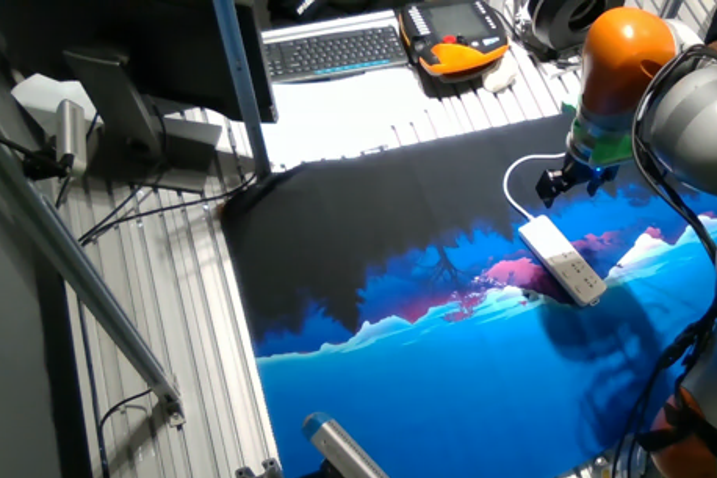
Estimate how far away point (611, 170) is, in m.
1.284
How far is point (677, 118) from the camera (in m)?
0.865
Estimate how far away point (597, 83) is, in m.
1.010
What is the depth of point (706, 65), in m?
0.959
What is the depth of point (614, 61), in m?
0.961
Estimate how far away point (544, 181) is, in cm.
125.8
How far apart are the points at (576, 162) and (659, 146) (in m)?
0.308
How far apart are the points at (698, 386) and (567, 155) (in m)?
0.475
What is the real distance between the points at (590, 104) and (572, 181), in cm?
21.5
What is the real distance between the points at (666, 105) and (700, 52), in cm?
16.5
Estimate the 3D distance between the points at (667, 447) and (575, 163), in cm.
49.6
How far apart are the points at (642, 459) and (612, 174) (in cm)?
52.7
